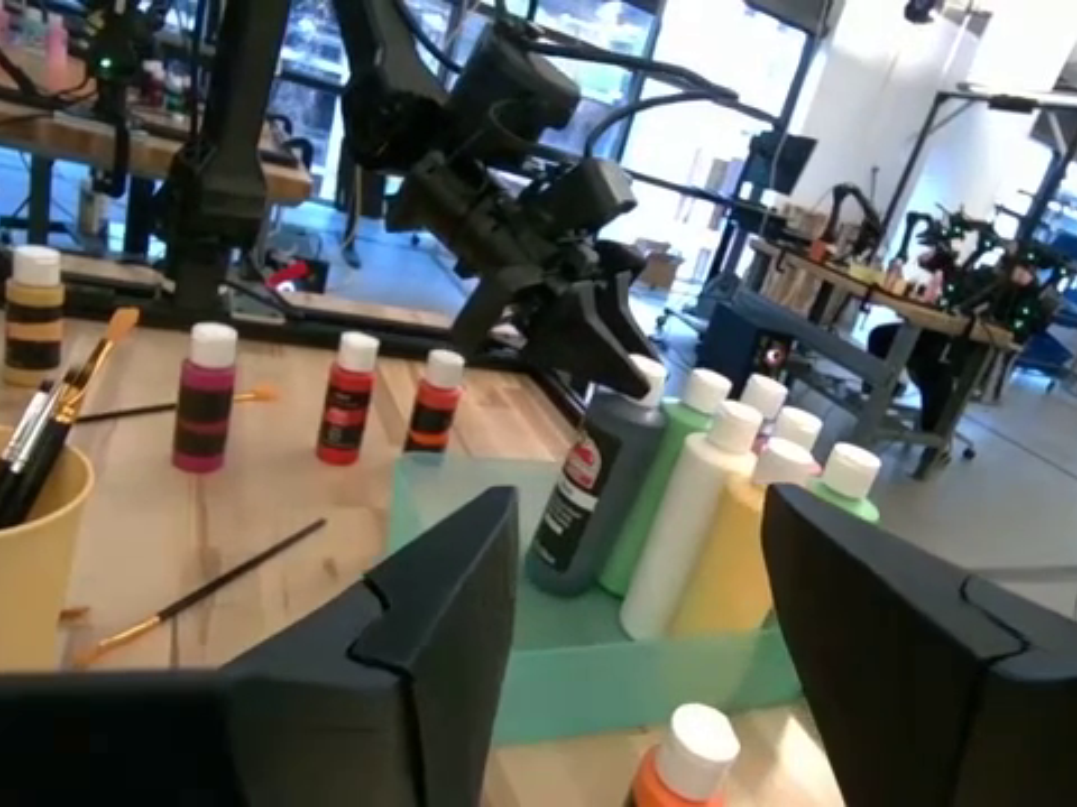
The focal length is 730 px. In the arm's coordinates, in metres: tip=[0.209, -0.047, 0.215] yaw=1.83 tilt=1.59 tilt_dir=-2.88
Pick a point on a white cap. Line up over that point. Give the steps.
White cap: at (698, 749)
Spot straight below the gripper: below the picture
Offset right in the picture ≈ 0.068 m
Offset up in the picture ≈ 0.105 m
Picture right, in the arm's axes = (cos(yaw), sin(yaw)) = (cos(1.83), sin(1.83)) = (-0.256, 0.967)
Picture up, in the arm's axes = (-sin(yaw), cos(yaw)) = (-0.967, -0.256)
Move = offset right × picture right + offset up × picture up = 0.068 × (-0.256, 0.967) + 0.105 × (-0.967, -0.256) = (-0.119, 0.039) m
Goal = tip + move = (0.209, -0.047) + (-0.119, 0.039) = (0.090, -0.008) m
Length of the move = √((-0.119)² + 0.039²) = 0.125 m
Lined up before moving (within 0.02 m)? 0.125 ≥ 0.02, so no
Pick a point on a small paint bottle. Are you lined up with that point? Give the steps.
Small paint bottle: at (212, 373)
Spot straight below the gripper: below the picture
Offset right in the picture ≈ -0.222 m
Offset up in the picture ≈ 0.350 m
Picture right, in the arm's axes = (cos(yaw), sin(yaw)) = (cos(1.83), sin(1.83)) = (-0.256, 0.967)
Picture up, in the arm's axes = (-sin(yaw), cos(yaw)) = (-0.967, -0.256)
Move = offset right × picture right + offset up × picture up = -0.222 × (-0.256, 0.967) + 0.350 × (-0.967, -0.256) = (-0.282, -0.304) m
Goal = tip + move = (0.209, -0.047) + (-0.282, -0.304) = (-0.073, -0.351) m
Length of the move = √((-0.282)² + (-0.304)²) = 0.415 m
Lined up (within 0.02 m)? 0.415 ≥ 0.02, so no
